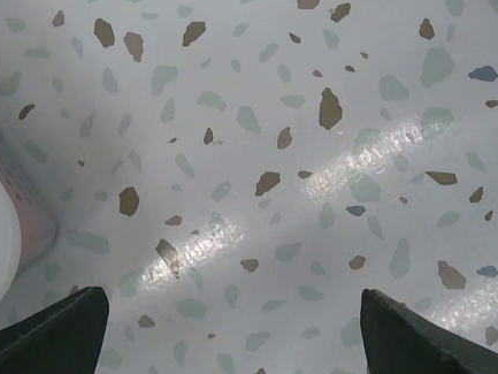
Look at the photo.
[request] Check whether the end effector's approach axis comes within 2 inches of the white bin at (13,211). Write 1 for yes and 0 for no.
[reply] 0
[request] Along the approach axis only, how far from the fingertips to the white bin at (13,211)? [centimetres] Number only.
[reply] 5.2
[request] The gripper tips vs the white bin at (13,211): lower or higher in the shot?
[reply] lower
